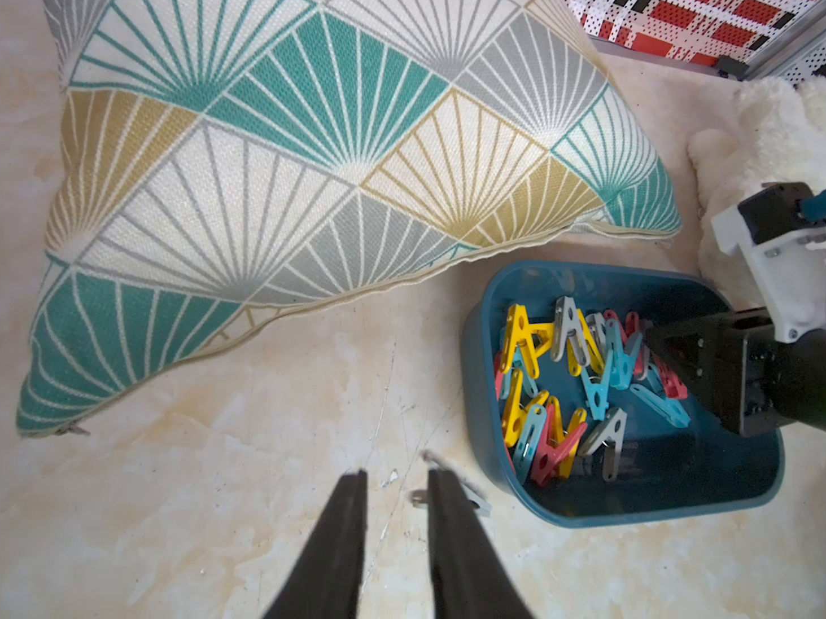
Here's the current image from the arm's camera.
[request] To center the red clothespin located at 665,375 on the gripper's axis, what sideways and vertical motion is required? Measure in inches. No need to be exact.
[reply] right by 10 in, then down by 6 in
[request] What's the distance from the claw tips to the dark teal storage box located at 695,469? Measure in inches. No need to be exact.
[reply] 14 in
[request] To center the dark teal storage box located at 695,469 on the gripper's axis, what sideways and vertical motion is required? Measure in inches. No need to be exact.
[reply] right by 10 in, then down by 8 in
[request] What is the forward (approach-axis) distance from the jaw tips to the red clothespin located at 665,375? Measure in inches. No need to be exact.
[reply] 8 in
